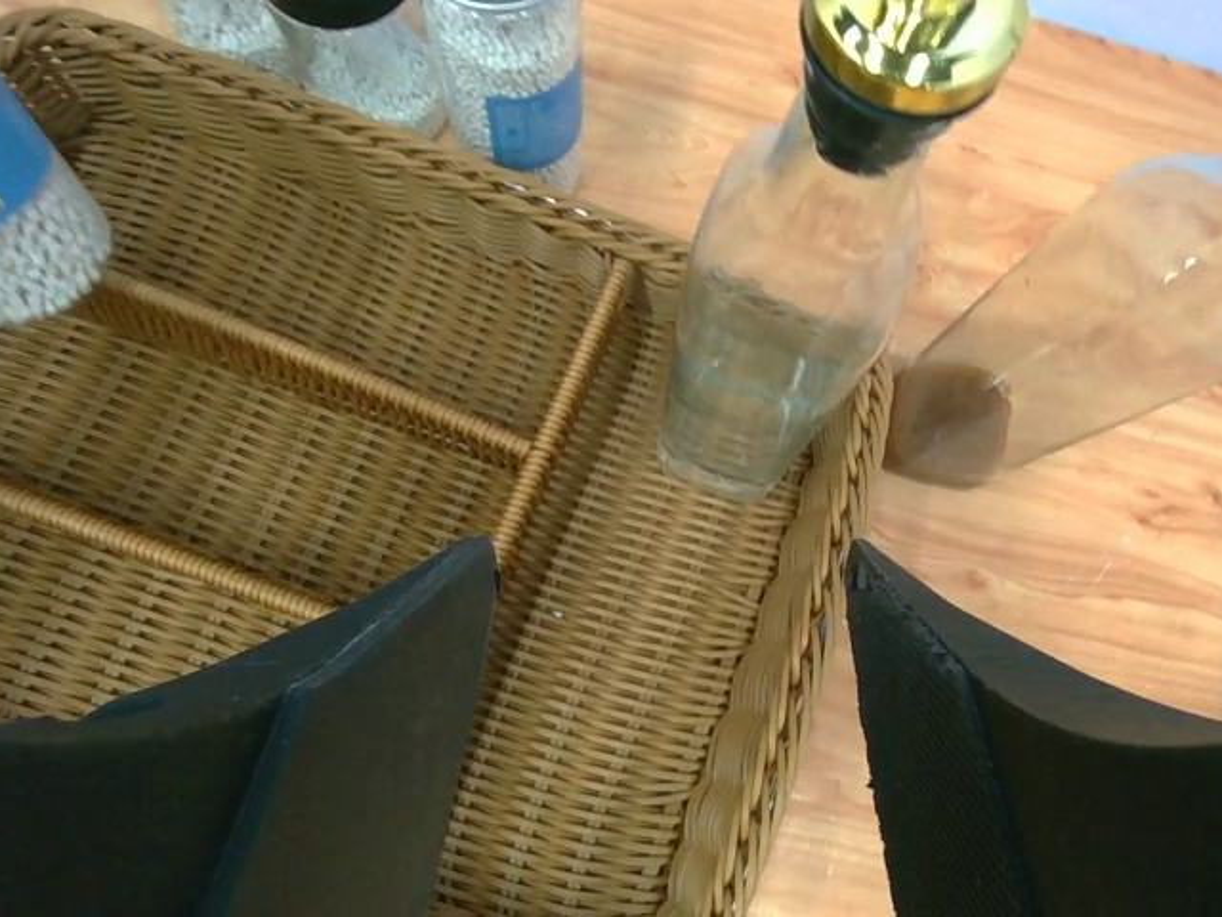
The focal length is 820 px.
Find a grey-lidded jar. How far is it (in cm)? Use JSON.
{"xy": [508, 46], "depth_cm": 29.5}
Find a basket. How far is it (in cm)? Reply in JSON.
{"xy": [346, 383], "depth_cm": 31.6}
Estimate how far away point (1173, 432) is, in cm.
42.1
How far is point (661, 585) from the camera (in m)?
0.361
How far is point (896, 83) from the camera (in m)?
0.127
